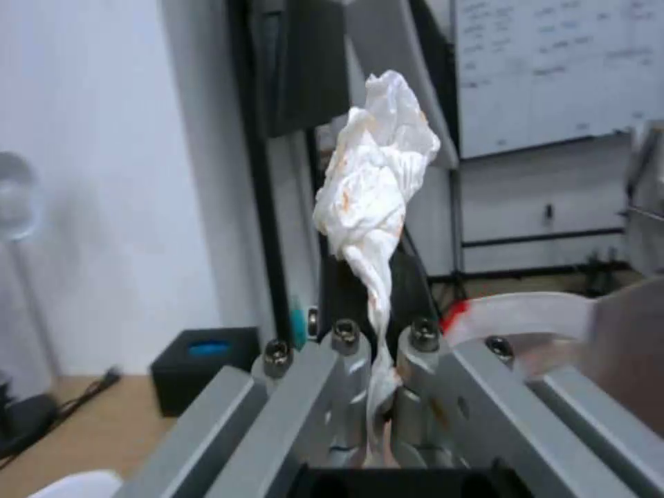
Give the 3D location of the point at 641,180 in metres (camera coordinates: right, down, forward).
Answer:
(1.470, -0.269, 1.597)

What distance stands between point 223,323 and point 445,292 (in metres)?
2.23

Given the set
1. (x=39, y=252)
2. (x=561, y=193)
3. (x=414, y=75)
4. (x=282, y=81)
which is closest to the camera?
(x=282, y=81)

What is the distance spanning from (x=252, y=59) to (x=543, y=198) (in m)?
2.67

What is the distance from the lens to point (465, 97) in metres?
2.44

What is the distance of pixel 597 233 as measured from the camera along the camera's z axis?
2.63 m

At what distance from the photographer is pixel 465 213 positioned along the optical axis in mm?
2765

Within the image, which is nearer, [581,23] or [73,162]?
[73,162]

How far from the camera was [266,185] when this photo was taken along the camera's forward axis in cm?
78.5

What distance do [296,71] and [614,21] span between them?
2.55m

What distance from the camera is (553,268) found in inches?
108.05

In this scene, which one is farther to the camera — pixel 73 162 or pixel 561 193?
pixel 561 193

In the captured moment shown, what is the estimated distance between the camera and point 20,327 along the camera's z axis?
0.85 meters

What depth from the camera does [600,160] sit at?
8.229ft

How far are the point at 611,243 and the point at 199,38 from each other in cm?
311.4

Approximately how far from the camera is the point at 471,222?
9.179 ft

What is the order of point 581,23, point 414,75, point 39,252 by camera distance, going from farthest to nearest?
point 581,23 > point 414,75 > point 39,252

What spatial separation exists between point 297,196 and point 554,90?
2078mm

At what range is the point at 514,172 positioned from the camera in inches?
103.64

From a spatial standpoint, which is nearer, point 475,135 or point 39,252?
point 39,252

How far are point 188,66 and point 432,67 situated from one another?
44.69 inches

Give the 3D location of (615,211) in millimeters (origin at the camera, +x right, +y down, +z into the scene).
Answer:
(2176, -249, 2577)

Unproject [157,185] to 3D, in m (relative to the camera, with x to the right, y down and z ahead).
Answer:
(-0.378, -0.111, 0.724)
